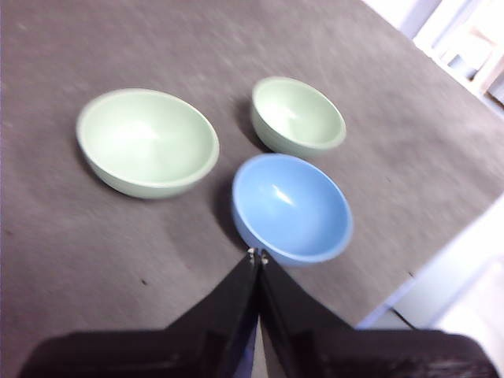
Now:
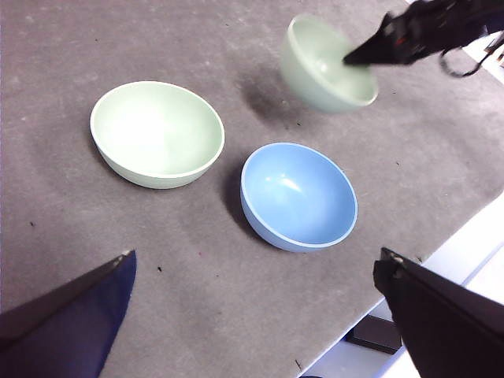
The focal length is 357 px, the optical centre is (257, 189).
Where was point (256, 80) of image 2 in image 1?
[249, 95]
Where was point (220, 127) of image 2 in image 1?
[213, 138]
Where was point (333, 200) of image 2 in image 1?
[326, 214]
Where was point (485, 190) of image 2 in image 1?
[473, 207]
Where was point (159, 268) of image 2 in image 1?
[143, 282]
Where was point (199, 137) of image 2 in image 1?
[190, 147]
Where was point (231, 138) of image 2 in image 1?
[224, 151]
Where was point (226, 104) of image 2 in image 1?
[218, 117]
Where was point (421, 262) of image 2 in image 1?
[415, 279]
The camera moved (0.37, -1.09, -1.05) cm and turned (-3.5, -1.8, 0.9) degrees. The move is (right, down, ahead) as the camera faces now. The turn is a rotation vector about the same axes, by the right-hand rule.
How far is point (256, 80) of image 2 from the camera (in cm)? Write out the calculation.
Match in image 1: (249, 95)
Lens distortion: small
With the camera's turn undone = (249, 95) rotated by (3.5, 1.8, -0.9) degrees = (259, 71)
Parallax in y = 71 - 80 = -9 px, too small to triangulate
Estimated depth ~ 57.5 cm
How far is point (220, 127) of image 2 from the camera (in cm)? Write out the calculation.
Match in image 1: (213, 138)
Lens distortion: small
With the camera's turn undone = (213, 138) rotated by (3.5, 1.8, -0.9) degrees = (223, 116)
Parallax in y = 116 - 127 = -11 px
Pixels from centre = 116 - 189 = -73 px
Depth = (focal length * move down - pixels from centre * move ahead) / parallax = (357 * (-1.09) - (-73) * (-1.05)) / (-11) = (-389.13 - 76.65) / (-11) = -465.78 / (-11) = 42.3 cm
